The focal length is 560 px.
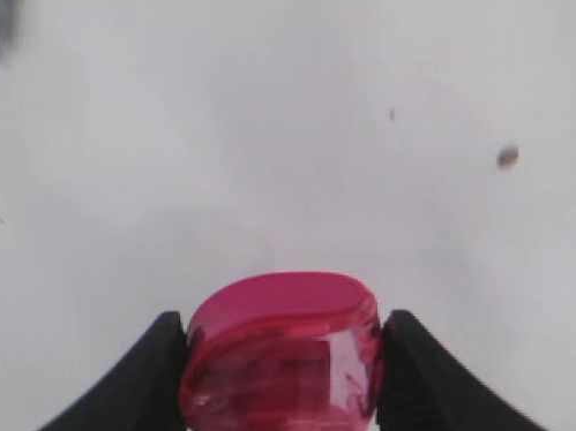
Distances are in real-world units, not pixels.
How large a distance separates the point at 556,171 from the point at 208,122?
107 mm

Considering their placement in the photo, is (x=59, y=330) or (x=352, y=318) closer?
(x=352, y=318)

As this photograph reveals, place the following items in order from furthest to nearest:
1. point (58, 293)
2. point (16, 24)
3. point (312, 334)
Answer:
point (58, 293) > point (16, 24) > point (312, 334)

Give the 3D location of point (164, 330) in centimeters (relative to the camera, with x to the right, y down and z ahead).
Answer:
(-2.3, 2.2, 10.6)

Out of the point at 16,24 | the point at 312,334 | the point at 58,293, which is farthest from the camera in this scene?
the point at 58,293

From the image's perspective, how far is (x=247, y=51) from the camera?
0.163 metres

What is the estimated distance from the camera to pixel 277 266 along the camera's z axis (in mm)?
180

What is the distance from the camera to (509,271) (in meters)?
0.181

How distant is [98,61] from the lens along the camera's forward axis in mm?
163

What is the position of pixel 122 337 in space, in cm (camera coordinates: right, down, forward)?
(-5.4, 4.0, 18.5)

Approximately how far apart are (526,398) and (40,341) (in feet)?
0.528

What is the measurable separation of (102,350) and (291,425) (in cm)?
10.0

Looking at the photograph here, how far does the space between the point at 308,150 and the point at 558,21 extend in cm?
8.0

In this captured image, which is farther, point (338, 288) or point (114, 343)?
point (114, 343)

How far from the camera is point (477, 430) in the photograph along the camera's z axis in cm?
7.5

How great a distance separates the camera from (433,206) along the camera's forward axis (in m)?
0.176

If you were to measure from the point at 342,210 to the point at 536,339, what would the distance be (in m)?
0.077

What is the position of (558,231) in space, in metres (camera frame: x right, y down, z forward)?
(0.084, 0.005, 0.178)

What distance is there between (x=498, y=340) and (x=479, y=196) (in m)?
0.049

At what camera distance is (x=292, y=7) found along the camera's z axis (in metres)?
0.160

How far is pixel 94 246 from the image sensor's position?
177 mm

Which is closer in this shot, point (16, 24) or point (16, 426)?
point (16, 24)

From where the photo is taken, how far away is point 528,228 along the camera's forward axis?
178 mm
